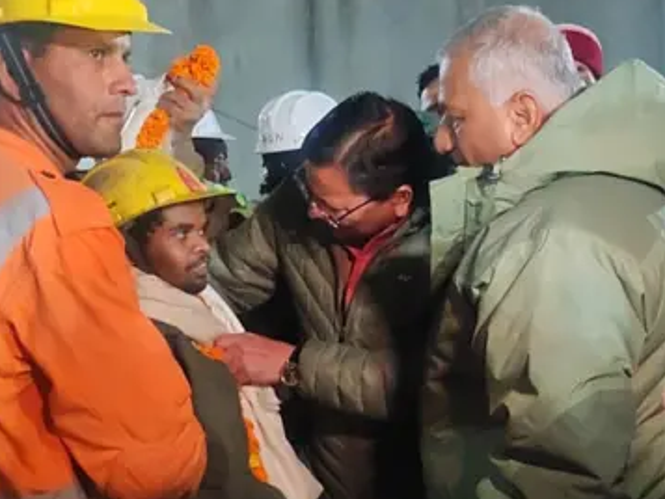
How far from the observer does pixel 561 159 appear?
2.03m

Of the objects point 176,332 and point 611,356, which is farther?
point 176,332

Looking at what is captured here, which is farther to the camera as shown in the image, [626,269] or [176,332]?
[176,332]

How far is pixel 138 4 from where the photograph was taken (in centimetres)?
203

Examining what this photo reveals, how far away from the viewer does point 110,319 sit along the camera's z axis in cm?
169

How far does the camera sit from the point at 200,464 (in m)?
1.85

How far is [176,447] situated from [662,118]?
1041 millimetres

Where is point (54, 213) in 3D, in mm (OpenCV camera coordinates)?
(-403, -53, 1709)

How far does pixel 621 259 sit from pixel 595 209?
10 centimetres

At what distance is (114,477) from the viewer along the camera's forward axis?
1.73 metres

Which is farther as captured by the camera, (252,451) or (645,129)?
(252,451)

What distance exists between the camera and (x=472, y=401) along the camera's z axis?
2209mm

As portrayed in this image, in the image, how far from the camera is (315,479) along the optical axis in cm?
279

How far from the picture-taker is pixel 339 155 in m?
2.74

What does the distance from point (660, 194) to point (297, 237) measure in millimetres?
1181

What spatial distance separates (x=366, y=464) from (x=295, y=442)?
0.24m

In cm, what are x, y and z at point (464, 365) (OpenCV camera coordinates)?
(25, 22, 218)

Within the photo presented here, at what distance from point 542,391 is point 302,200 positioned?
1.39 metres

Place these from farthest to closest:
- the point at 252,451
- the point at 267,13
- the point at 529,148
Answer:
1. the point at 267,13
2. the point at 252,451
3. the point at 529,148

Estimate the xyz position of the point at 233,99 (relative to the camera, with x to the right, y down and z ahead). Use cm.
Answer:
(-59, -89, 696)

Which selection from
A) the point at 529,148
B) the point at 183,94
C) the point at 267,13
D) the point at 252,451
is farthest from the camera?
the point at 267,13

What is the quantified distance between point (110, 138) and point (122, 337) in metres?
0.43

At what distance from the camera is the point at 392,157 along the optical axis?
9.10 ft
